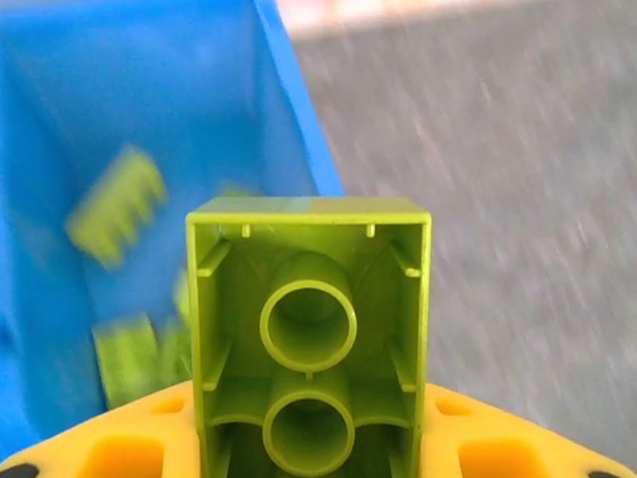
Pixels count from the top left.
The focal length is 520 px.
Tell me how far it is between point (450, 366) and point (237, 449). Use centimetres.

25.9 cm

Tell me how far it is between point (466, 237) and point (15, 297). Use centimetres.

26.9 cm

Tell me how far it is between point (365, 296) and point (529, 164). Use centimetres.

34.0 cm

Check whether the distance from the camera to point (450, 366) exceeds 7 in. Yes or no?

yes

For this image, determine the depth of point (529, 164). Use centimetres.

38.5 cm

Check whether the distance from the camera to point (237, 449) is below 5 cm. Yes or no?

no

